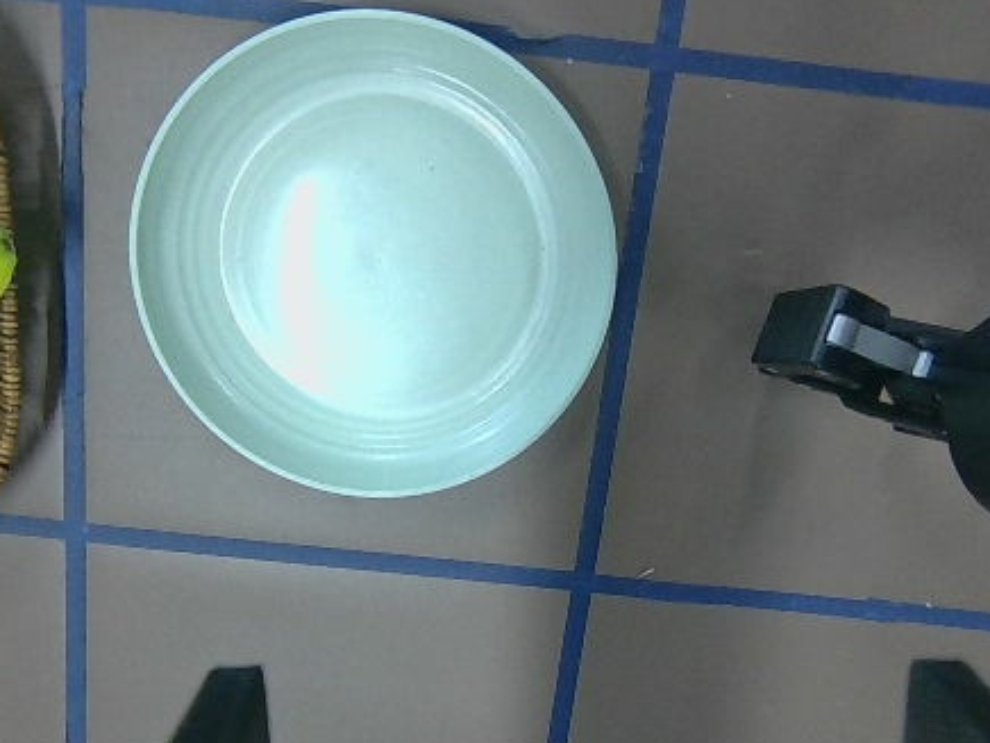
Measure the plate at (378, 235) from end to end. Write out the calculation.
Actual size: about 19.7 cm
Opposite edges: (372, 10), (372, 496)
Size in the image = 496 - 10 = 486 px
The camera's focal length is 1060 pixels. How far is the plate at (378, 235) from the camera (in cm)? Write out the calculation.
Depth = focal length * actual size / size in the image = 1060 * 19.7 / 486 = 43.0 cm
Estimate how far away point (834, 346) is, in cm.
33.9
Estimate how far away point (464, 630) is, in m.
0.511
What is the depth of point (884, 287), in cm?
45.8
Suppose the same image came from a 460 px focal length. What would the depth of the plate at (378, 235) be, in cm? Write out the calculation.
Depth = focal length * actual size / size in the image = 460 * 19.7 / 486 = 18.6 cm
